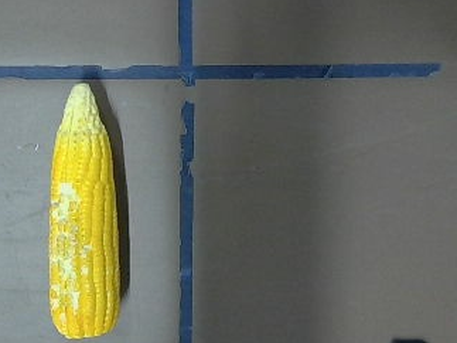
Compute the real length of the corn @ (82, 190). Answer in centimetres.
Around 18.0 cm long.
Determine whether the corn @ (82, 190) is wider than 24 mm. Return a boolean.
True
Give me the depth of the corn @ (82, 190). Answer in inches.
Maybe 17.9 in.
